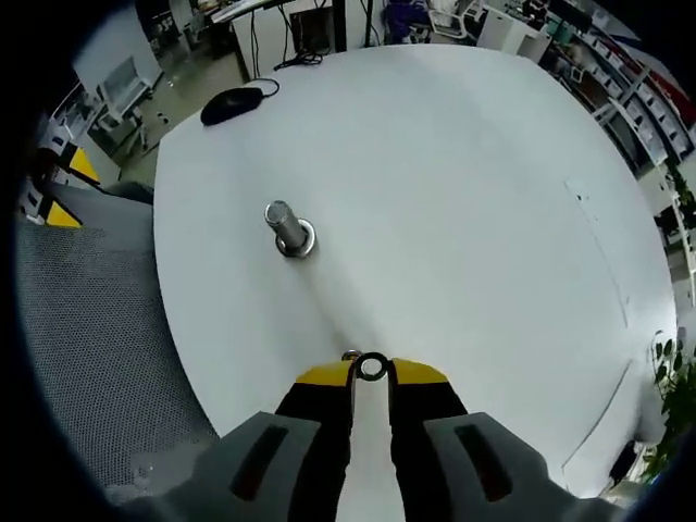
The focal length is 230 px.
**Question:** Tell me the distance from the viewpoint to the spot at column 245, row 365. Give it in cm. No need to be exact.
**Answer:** 18cm.

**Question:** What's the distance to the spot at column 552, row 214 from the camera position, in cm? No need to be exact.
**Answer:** Around 23cm.

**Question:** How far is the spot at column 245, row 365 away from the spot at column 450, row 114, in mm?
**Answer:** roughly 400mm

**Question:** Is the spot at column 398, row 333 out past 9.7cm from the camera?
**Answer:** yes

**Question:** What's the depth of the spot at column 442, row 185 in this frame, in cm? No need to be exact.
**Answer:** Looks like 23cm.

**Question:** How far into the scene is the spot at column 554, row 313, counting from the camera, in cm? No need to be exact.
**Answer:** Estimated at 19cm.

